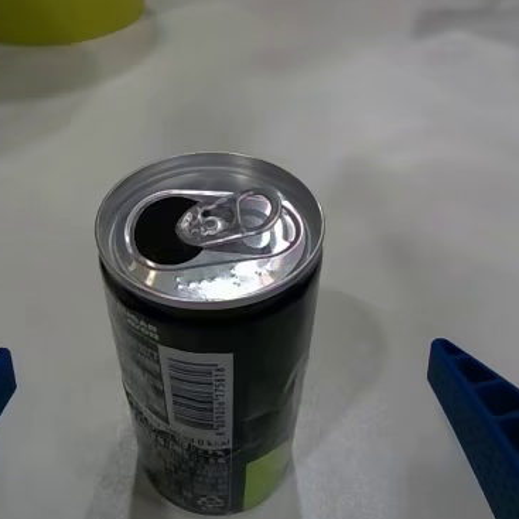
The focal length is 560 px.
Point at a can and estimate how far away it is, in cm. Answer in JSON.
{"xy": [211, 293], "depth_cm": 11.4}
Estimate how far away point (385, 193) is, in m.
0.30
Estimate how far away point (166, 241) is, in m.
0.12
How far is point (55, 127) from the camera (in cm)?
35.3
